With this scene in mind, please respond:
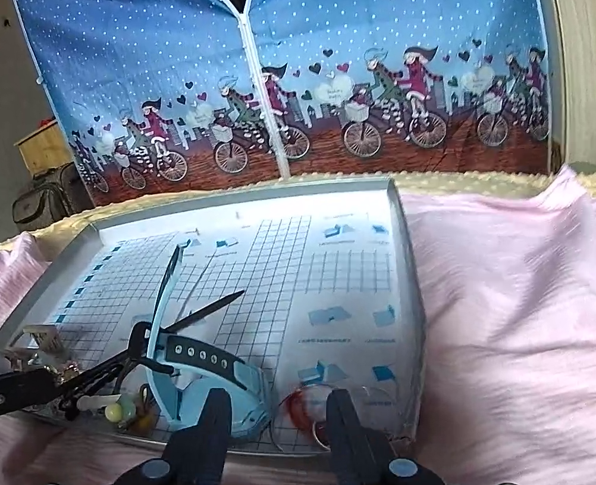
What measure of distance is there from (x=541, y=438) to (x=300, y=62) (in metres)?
0.887

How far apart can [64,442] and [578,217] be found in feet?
1.323

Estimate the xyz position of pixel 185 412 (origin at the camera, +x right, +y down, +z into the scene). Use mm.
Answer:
(-59, 88, 171)

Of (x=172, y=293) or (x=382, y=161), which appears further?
(x=382, y=161)

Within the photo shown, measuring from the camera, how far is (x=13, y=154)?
6.026 ft

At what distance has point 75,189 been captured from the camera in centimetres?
121.0

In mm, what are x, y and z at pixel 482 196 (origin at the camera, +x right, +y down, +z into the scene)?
(171, -48, 310)

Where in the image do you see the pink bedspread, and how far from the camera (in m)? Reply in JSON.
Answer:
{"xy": [552, 368], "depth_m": 0.149}

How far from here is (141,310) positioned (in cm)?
27.8

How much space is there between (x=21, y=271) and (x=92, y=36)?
91.5cm

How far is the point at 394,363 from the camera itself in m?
0.194

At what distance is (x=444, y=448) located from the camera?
0.450 feet

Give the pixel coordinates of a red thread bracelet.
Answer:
(303, 404)

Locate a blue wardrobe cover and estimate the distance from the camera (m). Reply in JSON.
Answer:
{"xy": [344, 11], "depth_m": 0.744}

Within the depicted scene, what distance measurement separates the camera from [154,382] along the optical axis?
0.151m

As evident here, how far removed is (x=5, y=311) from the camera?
308 millimetres

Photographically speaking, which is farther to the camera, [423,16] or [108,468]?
[423,16]

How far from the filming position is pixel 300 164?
984 millimetres

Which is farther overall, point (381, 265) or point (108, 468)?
point (381, 265)

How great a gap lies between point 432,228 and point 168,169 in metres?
0.949
